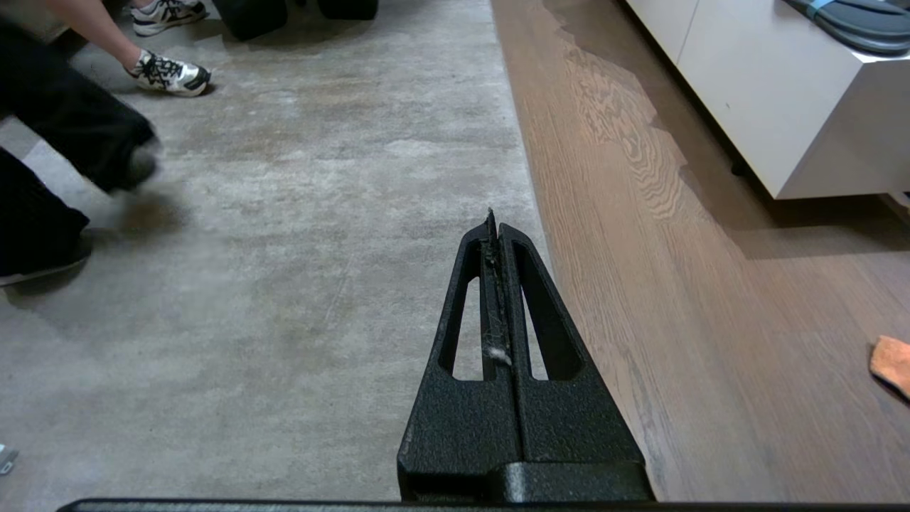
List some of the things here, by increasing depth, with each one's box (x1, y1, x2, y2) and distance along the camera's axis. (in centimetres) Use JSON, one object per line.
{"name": "orange cloth", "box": [870, 336, 910, 400], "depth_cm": 80.1}
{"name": "white cabinet", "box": [675, 0, 910, 198], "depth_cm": 83.8}
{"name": "white black sneaker", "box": [0, 237, 92, 287], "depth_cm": 106.1}
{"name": "white black sneaker", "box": [128, 50, 211, 97], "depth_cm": 145.9}

